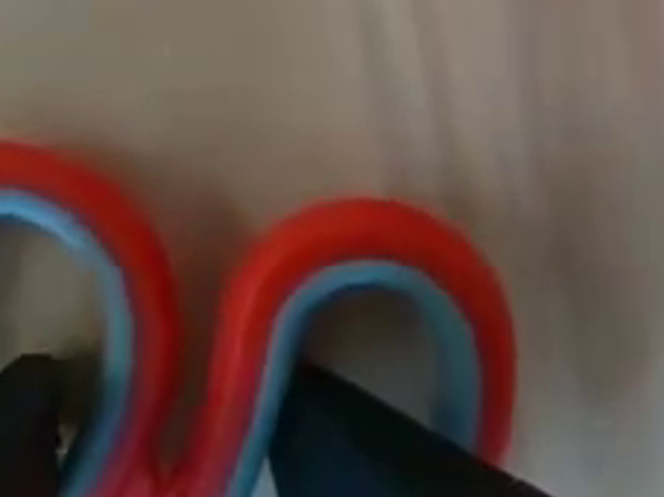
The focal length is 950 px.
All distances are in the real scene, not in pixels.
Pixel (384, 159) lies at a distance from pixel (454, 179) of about 0.6 centimeters.
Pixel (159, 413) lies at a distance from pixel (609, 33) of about 5.0 centimeters.
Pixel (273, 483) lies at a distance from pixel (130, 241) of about 3.2 centimeters.
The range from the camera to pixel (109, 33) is 7.8 centimeters.
